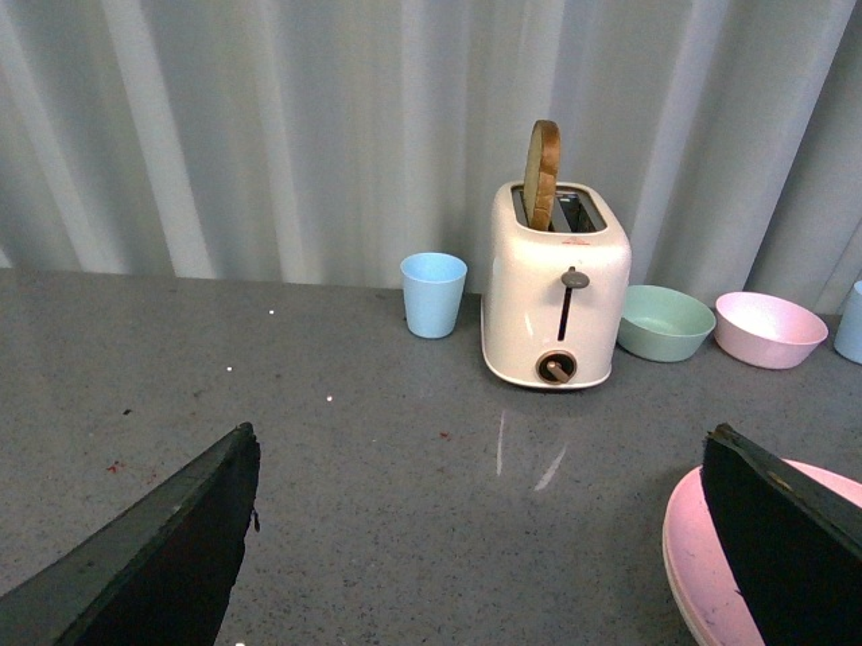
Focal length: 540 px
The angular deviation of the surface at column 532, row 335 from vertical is 1 degree.
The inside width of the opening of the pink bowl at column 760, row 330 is 104 mm.
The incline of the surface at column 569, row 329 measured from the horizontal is 89 degrees.
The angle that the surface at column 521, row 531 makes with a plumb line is 90 degrees.
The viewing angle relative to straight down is 59 degrees.
